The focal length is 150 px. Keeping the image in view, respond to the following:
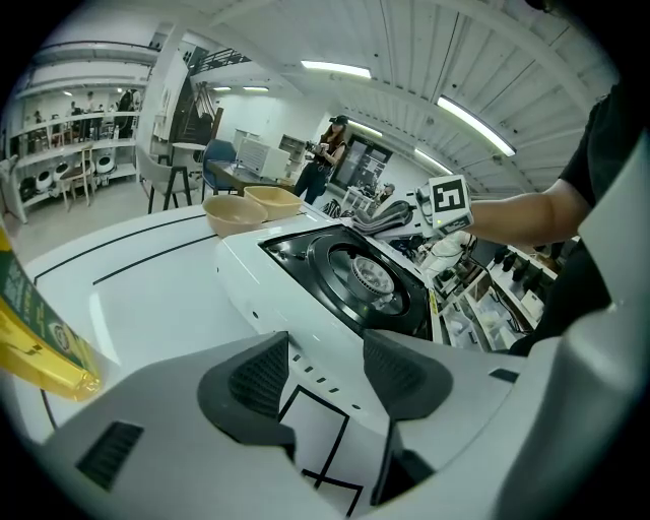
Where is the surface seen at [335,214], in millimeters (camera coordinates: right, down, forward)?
(215, -887, 3061)

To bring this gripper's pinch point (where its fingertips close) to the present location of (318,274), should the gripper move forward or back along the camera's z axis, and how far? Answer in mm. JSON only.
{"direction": "forward", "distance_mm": 25}

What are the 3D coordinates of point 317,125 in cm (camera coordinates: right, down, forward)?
(-22.3, -384.8, 362.9)

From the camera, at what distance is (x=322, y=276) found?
0.13 m

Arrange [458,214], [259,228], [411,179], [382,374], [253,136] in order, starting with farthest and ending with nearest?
[411,179] > [253,136] > [259,228] > [458,214] > [382,374]

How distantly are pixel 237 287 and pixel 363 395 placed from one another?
13.0 centimetres

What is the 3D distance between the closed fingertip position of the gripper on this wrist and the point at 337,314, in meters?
0.01

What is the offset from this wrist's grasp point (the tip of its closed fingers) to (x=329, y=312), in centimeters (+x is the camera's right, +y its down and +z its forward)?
(-0.5, -1.2, 0.2)

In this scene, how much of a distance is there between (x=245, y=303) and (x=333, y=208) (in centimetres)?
309.9

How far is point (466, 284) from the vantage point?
2.08m

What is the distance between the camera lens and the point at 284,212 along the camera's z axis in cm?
40.3

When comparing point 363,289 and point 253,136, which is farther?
point 253,136

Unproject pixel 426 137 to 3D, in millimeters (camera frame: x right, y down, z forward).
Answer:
(2763, -3311, 3110)

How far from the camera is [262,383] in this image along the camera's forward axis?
6.0 centimetres

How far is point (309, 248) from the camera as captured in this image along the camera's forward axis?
155 millimetres

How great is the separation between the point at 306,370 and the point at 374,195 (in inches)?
144.10

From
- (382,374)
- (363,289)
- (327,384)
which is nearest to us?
(382,374)

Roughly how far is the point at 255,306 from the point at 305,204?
56.2cm

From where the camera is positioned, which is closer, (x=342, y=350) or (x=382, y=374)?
(x=382, y=374)

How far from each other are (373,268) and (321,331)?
10.6 centimetres

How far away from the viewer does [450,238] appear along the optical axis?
1665mm

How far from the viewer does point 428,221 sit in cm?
24.6

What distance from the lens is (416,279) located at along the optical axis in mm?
278

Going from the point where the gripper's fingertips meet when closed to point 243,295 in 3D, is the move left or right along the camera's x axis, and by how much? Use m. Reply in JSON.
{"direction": "left", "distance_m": 0.077}

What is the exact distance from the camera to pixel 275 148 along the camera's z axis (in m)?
1.08

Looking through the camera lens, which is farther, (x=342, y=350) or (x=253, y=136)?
(x=253, y=136)

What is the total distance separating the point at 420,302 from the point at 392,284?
0.326ft
